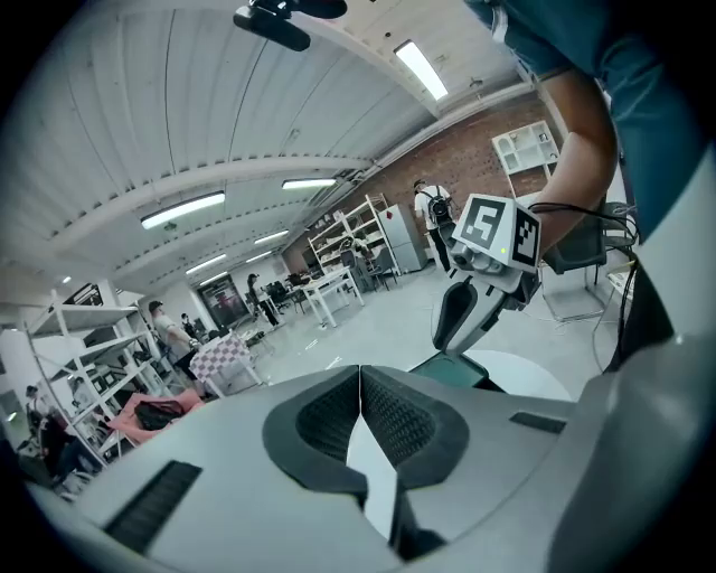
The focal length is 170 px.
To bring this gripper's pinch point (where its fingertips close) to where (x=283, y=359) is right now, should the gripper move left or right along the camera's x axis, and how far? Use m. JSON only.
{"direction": "left", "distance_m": 1.238}

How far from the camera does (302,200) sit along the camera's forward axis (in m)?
4.675

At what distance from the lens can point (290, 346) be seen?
2.953m

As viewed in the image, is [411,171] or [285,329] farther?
[285,329]

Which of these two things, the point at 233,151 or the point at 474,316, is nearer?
the point at 474,316

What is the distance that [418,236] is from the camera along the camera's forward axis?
4.103 m

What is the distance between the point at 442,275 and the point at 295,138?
3.513 meters

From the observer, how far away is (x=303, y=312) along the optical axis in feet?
15.217

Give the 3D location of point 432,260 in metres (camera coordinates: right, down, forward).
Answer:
(1.981, -0.607, 4.266)

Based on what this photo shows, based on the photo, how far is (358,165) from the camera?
360.8 centimetres

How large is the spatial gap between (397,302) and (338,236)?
120.54 inches

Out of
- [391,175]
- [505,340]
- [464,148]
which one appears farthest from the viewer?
[391,175]

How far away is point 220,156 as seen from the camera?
63.59 inches

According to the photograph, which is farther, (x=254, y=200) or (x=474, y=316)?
(x=254, y=200)

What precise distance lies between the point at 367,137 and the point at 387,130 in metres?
0.468

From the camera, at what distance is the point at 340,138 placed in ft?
8.491

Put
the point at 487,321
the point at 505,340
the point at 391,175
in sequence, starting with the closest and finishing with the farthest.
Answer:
the point at 487,321 → the point at 505,340 → the point at 391,175

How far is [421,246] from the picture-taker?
13.476 feet

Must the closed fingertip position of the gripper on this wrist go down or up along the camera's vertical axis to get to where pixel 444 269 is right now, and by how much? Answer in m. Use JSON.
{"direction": "up", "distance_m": 0.322}

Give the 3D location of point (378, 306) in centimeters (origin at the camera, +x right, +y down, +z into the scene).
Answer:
(38.6, 42.8, 309.5)

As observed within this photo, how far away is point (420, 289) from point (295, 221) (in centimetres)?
455.8

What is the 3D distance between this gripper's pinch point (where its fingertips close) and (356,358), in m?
1.984

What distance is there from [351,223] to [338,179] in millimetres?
1319

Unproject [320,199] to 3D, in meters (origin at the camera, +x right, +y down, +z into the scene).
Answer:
(-1.079, -2.415, 4.561)

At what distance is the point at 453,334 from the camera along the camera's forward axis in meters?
0.183

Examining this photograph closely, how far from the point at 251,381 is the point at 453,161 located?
5.577 meters

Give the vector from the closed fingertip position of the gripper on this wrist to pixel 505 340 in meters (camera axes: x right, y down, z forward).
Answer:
(1.238, 0.437, 1.016)
